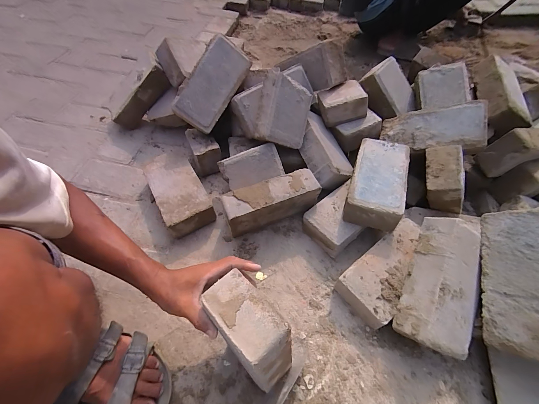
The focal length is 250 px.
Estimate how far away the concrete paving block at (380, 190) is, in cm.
55.4
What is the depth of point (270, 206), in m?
0.54
